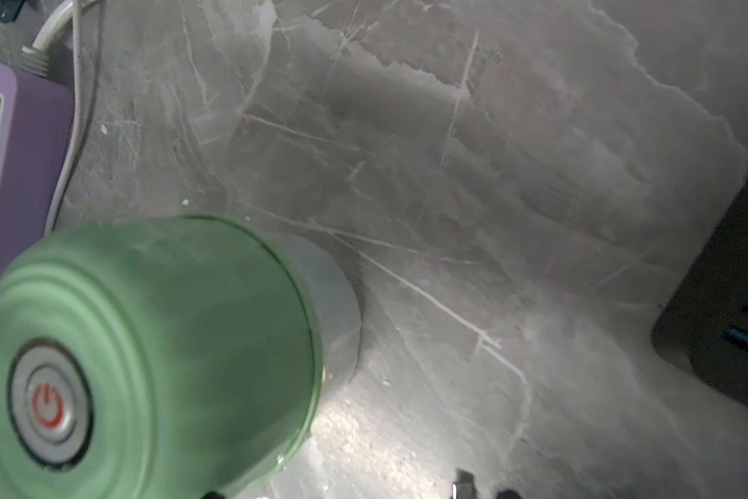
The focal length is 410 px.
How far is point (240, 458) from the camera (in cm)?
10.2
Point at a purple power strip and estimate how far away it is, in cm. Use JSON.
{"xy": [11, 111], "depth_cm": 21.6}
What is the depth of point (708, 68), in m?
0.139
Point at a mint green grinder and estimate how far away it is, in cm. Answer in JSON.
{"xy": [149, 371], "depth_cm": 8.8}
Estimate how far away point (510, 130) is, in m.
0.161
